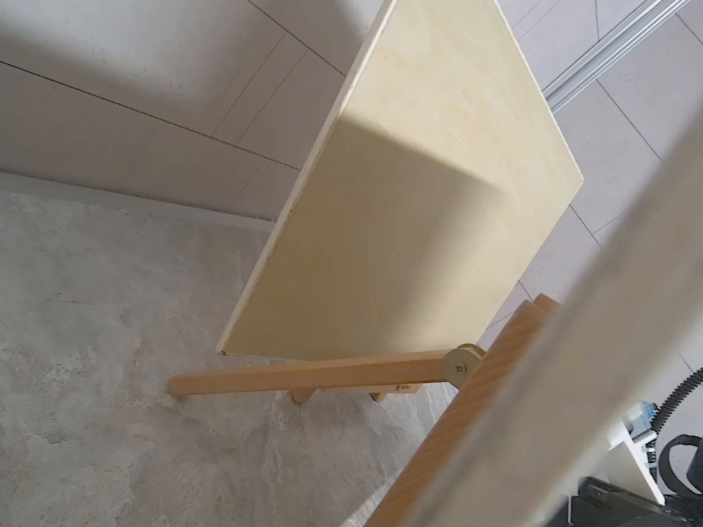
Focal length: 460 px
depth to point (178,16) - 14.2 inches
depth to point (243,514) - 12.4 inches
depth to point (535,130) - 18.4 inches
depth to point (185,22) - 14.5 inches
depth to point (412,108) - 12.9 inches
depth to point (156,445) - 11.6 inches
